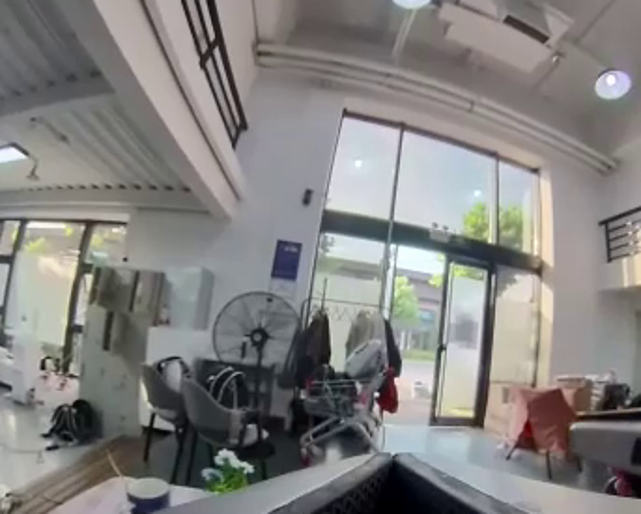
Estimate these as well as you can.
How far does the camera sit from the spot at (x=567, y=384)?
Approximately 217.1 centimetres.

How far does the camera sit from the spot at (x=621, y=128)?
Approximately 324.1 centimetres.

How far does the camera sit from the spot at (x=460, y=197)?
Approximately 406.4 centimetres.

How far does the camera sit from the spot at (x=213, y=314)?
Approximately 328.8 centimetres.

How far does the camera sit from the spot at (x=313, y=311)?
Approximately 346.9 centimetres.

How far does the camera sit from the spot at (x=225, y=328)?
Approximately 255.8 centimetres.

